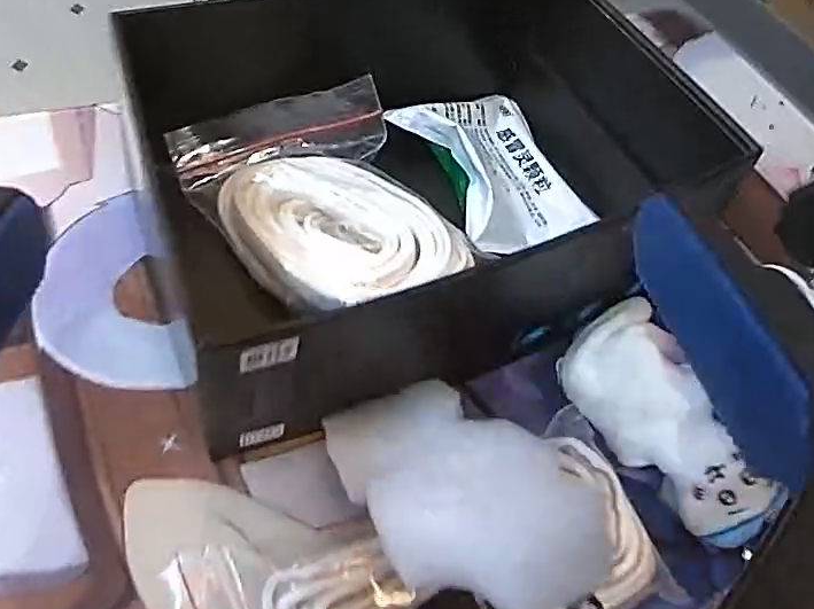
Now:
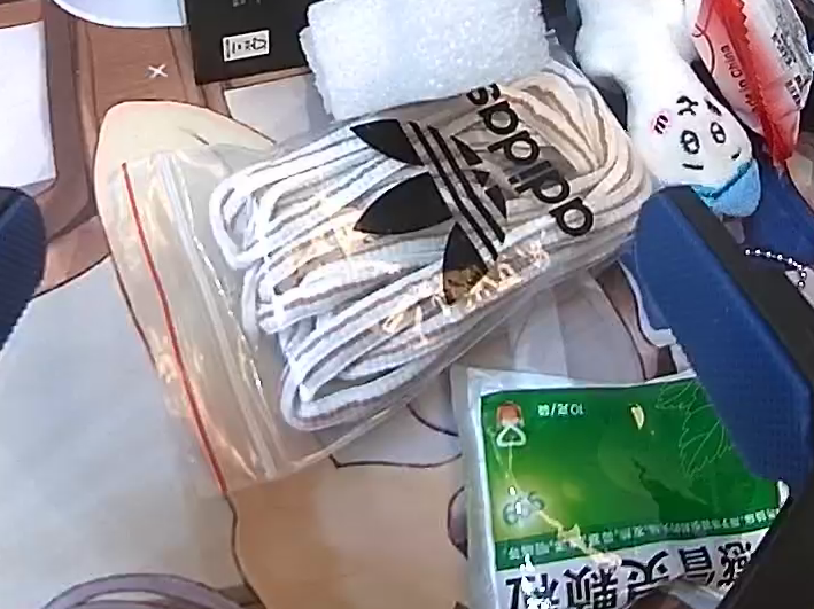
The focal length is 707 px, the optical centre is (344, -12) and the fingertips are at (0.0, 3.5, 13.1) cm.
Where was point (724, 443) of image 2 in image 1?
out of view
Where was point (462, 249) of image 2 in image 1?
out of view
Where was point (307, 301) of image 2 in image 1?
out of view
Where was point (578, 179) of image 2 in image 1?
[593, 577]
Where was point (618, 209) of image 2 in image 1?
[625, 600]
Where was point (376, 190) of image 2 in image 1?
[417, 600]
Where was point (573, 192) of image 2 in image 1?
[588, 589]
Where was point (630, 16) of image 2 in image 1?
[665, 416]
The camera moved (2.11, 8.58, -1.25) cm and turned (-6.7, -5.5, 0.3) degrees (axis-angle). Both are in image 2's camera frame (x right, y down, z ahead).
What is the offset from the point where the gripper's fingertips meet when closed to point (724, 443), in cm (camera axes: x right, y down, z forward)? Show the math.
In image 1: out of view, so can't triangulate
Depth by eye ≈ 10.8 cm
Right of the camera ≈ 7.9 cm
Down from the camera ≈ 9.5 cm
Offset = (right, down, depth) - fingertips = (7.9, 9.5, 10.8) - (0.0, 3.5, 13.1) = (7.9, 6.0, -2.3) cm
Between the fingers? no
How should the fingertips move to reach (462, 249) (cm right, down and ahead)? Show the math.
In image 1: out of view, so can't triangulate
Depth by eye ≈ 13.3 cm
Right of the camera ≈ 2.4 cm
Down from the camera ≈ 5.2 cm
Offset = (right, down, depth) - fingertips = (2.4, 5.2, 13.3) - (0.0, 3.5, 13.1) = (2.4, 1.7, 0.2) cm
Between the fingers? maybe
